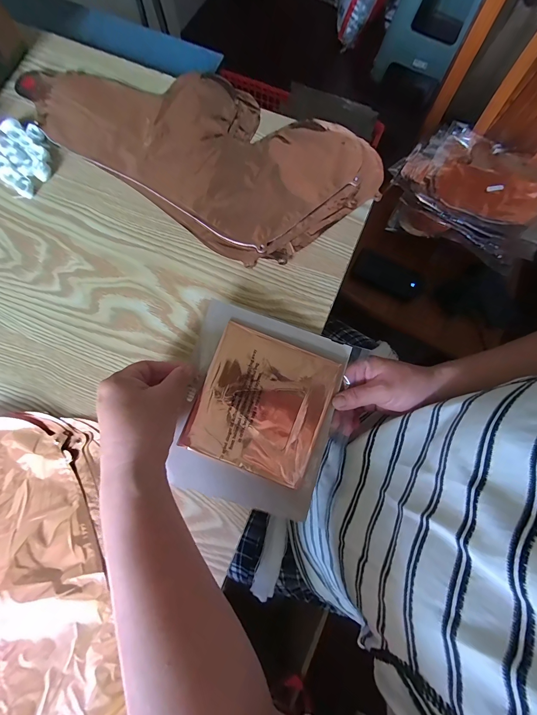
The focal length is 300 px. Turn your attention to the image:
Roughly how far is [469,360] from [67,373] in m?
0.44

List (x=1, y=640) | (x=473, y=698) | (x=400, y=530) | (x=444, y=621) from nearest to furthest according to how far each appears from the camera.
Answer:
(x=473, y=698), (x=444, y=621), (x=400, y=530), (x=1, y=640)

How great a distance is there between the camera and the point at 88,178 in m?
0.39

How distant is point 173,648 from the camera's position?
0.18 meters

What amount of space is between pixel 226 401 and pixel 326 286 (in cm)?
17.8

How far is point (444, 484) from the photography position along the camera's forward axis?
22.4 cm

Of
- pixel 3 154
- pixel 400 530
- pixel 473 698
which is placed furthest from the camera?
pixel 3 154

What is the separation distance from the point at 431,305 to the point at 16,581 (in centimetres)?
82.9

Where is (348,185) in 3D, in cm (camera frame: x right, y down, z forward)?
(10.2, -22.0, 38.7)

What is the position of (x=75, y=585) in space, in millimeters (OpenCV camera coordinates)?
(-185, 218, 290)

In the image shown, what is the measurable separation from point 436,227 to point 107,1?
1.12m

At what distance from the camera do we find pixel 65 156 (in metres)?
0.39

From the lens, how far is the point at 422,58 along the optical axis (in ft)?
4.34

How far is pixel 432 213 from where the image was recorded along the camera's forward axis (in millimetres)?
660

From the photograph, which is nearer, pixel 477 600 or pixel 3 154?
pixel 477 600

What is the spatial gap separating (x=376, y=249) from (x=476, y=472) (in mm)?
685

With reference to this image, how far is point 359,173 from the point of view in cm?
39.3

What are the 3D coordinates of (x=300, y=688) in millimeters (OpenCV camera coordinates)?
(66, 694, 633)

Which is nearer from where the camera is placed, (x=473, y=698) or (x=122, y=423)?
(x=473, y=698)

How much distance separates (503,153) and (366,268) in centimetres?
38.6

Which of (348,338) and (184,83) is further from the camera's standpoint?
(348,338)

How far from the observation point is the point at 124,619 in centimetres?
18.6

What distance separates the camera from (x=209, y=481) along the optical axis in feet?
1.01
